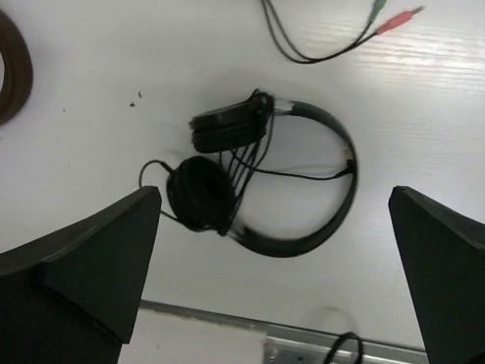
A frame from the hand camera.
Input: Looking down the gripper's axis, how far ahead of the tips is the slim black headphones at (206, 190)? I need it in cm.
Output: 11.5 cm in the pointing direction.
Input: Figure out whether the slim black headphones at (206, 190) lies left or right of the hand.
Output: left
